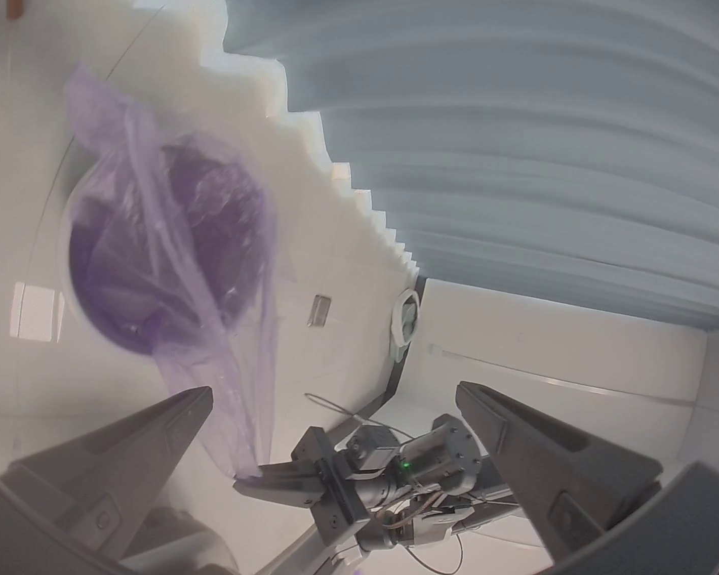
Question: Distance between the spot at (238,71) and the spot at (421,282) please
In centimeters, please. A rough figure will do. Return JSON.
Answer: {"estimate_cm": 202}

Question: how far is the spot at (454,165) from the spot at (451,114) in real life
In centimeters, please. A rough figure will do. Return JSON.
Answer: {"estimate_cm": 14}

Question: Measured from the camera, is the spot at (432,291) farther than the spot at (454,165)? Return JSON.
Answer: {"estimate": true}

Question: Distance, the spot at (305,191) to the spot at (432,291)? In centimeters, please. A rough figure will do. Return JSON.
Answer: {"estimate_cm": 165}

Question: Estimate how far from the lens the spot at (421,282) is. In centimeters, please. A rough figure will do. Return JSON.
Answer: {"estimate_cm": 223}

Question: how much further back is the spot at (305,191) compared to the spot at (238,71)
In centimeters, please. A rough figure will do. Return JSON.
Answer: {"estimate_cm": 34}

Question: the depth at the spot at (451,114)? In centimeters, please. A rough figure will do. Return JSON.
Answer: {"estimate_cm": 51}

Question: Depth of the spot at (301,83) from the viewer? In centimeters, please. A rough figure will do. Return JSON.
Answer: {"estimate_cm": 51}

